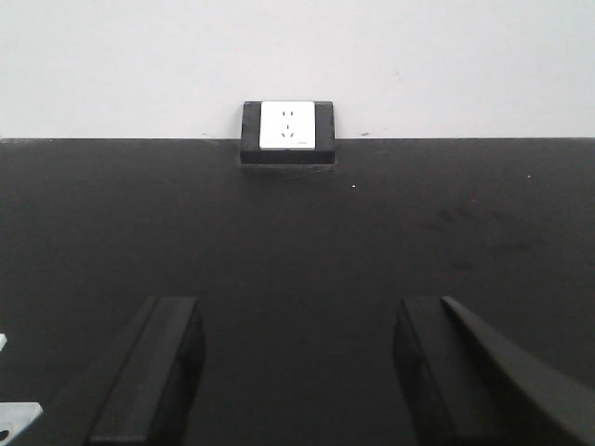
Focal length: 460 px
the spot at (343, 348) vs the spot at (544, 128) farther = The spot at (544, 128)
the spot at (190, 185) depth from viewpoint = 66.7 centimeters
the spot at (456, 159) observed depth = 72.7 centimeters
nearest pick (the spot at (355, 408), the spot at (490, 85)) = The spot at (355, 408)
camera range to the spot at (256, 156) = 71.0 centimeters
the spot at (544, 128) / the spot at (456, 159) distance = 17.9 centimeters
Euclidean distance the spot at (355, 408) to the spot at (343, 348) = 6.0 centimeters
